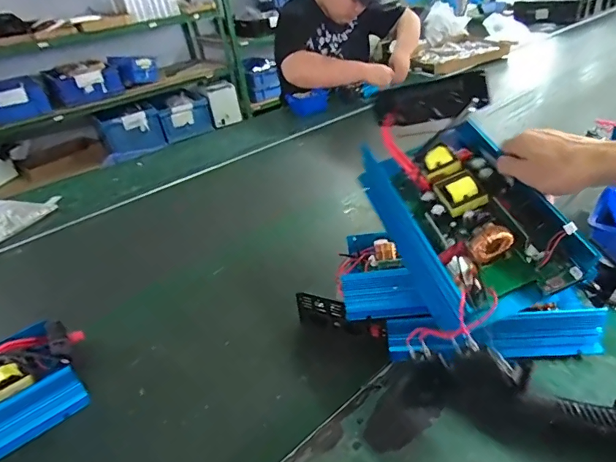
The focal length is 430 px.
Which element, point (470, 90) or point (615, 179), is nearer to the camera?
point (615, 179)

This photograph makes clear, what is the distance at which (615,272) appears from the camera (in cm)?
49.5

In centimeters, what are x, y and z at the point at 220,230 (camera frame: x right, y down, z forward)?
(-25.3, -0.3, 128.9)

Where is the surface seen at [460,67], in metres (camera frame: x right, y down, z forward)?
(0.661, -0.706, 1.803)

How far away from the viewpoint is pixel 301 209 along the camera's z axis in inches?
51.75

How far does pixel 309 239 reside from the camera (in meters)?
1.330

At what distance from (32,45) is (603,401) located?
110.10 inches

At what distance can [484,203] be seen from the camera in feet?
1.500

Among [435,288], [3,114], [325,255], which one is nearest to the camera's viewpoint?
[435,288]

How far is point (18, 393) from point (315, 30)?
1388 mm

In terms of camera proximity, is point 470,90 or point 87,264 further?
point 87,264

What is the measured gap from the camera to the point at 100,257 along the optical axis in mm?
1136

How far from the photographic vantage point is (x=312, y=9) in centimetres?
151.0

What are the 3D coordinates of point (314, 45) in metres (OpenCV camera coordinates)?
(0.024, -0.645, 1.494)

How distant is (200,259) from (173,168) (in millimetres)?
269

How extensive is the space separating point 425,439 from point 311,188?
919mm

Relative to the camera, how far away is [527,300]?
1.338 feet

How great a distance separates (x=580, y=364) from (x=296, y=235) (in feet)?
3.002

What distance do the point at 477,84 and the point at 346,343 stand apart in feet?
1.253

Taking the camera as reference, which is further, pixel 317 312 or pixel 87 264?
pixel 87 264

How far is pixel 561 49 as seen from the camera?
2.345 m

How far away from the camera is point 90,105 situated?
2.610m

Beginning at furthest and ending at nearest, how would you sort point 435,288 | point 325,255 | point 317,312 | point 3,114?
1. point 3,114
2. point 325,255
3. point 317,312
4. point 435,288
